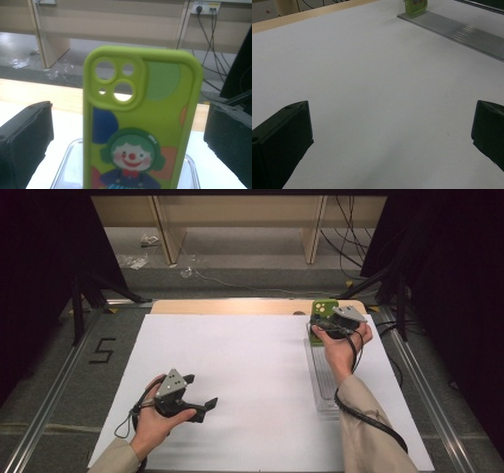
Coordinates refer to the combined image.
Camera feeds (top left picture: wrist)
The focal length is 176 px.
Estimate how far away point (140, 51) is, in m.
0.108
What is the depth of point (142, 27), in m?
1.369
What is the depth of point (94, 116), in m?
0.125
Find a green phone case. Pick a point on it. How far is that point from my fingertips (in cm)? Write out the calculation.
Where the fingertips would meet: at (126, 107), depth ≈ 11.2 cm
Green phone case: at (140, 121), depth ≈ 12.2 cm
Ahead = object depth - fingertip depth = 12.2 - 11.2 = 1.0 cm
Right of the fingertips ≈ 1.1 cm
Down from the fingertips ≈ 1.0 cm
Distance = sqrt(ahead^2 + right^2 + down^2) = sqrt(1.0^2 + 1.1^2 + 1.0^2) = 1.8 cm
